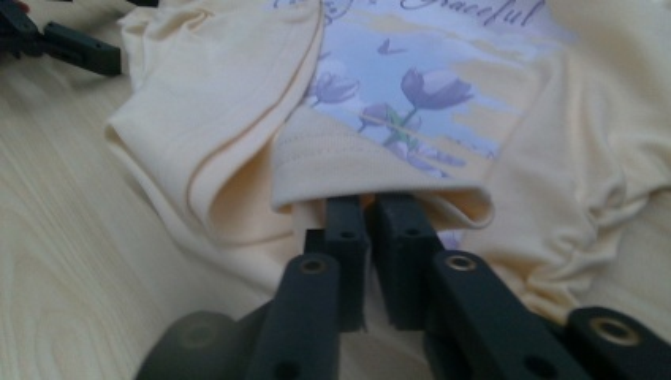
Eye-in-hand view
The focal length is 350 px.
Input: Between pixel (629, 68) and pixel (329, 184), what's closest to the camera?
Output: pixel (329, 184)
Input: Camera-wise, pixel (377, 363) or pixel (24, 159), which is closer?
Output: pixel (377, 363)
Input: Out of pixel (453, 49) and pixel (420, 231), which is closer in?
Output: pixel (420, 231)
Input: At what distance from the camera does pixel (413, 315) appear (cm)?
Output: 7.6
